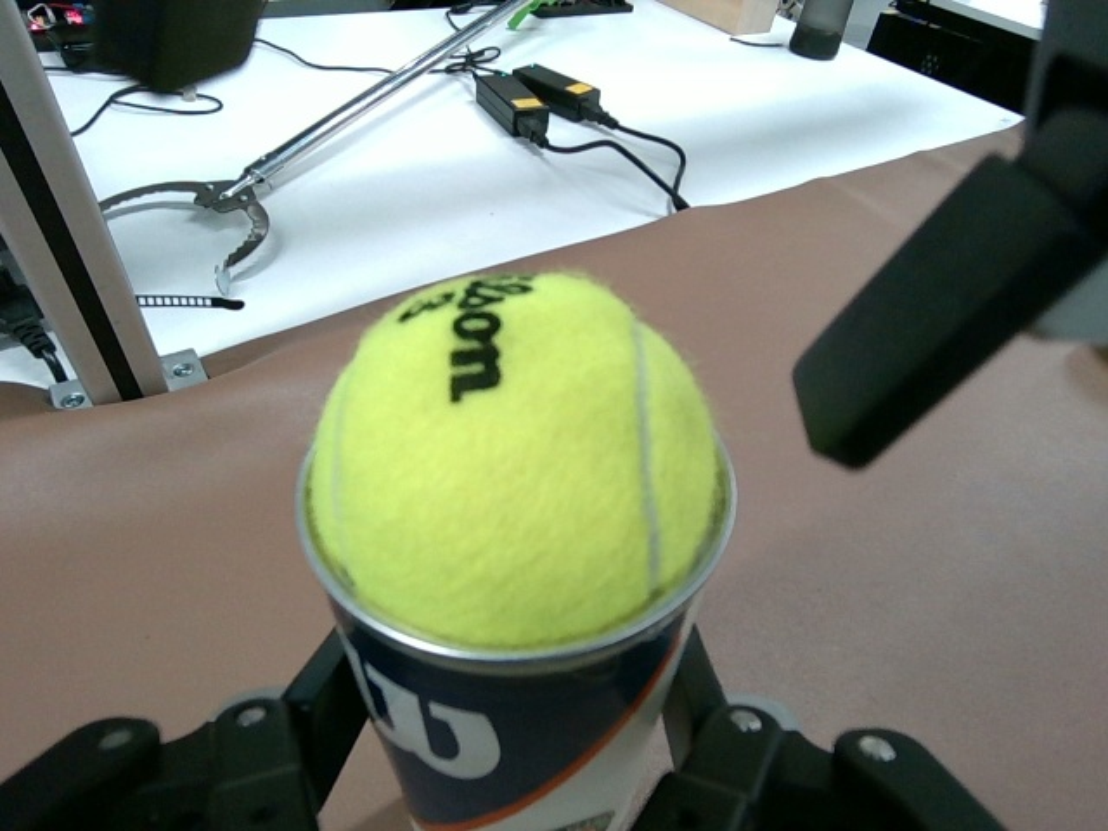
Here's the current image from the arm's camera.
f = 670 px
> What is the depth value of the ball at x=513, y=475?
It's about 0.084 m away.
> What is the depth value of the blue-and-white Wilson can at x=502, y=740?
It's about 0.103 m away.
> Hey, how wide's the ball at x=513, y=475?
0.058 m or so.
